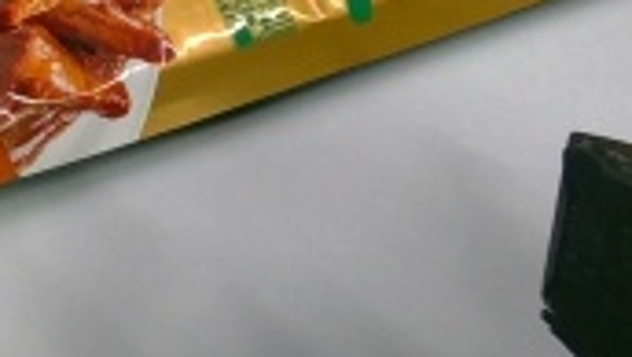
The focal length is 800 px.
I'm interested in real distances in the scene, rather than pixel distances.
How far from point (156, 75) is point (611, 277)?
88mm

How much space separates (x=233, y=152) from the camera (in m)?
0.147

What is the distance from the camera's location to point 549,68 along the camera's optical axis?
0.513ft

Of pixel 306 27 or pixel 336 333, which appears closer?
pixel 336 333

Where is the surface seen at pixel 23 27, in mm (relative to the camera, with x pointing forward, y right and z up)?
(148, -57, 29)

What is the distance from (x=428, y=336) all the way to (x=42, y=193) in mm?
71

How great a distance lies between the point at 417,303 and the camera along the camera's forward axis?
13.4 cm

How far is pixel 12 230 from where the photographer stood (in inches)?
5.45

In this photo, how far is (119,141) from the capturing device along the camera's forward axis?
141 mm

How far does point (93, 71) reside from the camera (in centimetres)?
14.6

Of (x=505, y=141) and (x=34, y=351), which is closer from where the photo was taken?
(x=34, y=351)

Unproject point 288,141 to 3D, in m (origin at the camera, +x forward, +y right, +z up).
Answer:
(0.148, -0.006, 0.007)

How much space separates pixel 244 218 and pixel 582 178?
0.063m

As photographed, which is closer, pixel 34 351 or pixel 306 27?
pixel 34 351

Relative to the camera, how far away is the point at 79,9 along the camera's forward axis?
151 millimetres

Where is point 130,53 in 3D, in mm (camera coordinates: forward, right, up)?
(148, -36, 24)

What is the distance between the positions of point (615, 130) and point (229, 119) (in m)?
0.068

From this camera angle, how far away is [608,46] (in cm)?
15.9

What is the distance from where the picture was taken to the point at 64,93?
0.143m

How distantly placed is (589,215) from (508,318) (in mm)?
45

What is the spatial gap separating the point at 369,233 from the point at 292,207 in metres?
0.014
